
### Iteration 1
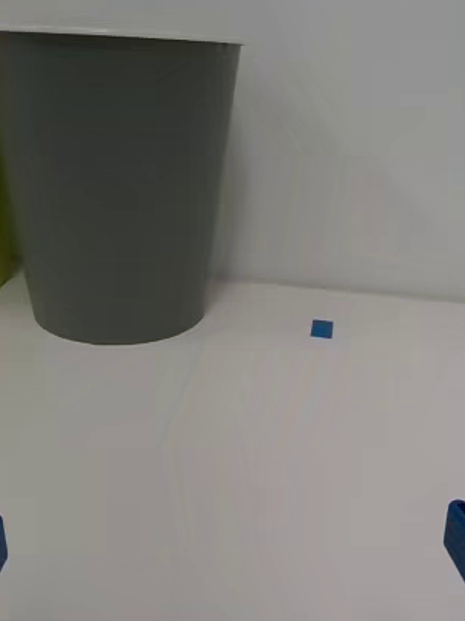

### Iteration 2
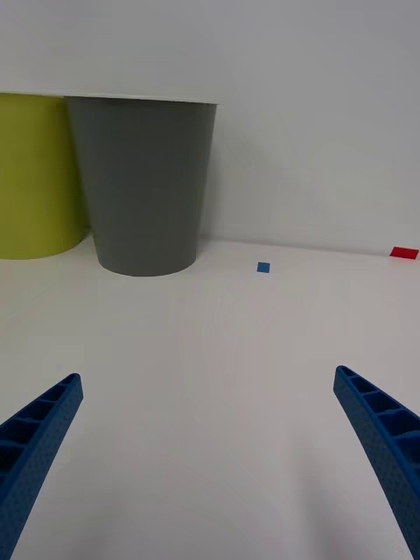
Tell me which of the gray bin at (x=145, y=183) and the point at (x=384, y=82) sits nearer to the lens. the gray bin at (x=145, y=183)
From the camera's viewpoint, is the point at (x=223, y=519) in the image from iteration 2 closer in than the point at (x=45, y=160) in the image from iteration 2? yes
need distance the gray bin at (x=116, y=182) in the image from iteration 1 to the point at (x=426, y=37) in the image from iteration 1 12.1 inches
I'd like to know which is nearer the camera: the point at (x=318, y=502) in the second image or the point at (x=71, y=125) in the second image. the point at (x=318, y=502) in the second image
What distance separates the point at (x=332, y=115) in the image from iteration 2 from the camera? 20.7 inches
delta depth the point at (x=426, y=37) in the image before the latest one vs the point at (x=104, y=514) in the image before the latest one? 9.1 inches
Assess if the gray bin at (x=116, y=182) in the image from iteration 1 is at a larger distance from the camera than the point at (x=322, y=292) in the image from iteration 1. no
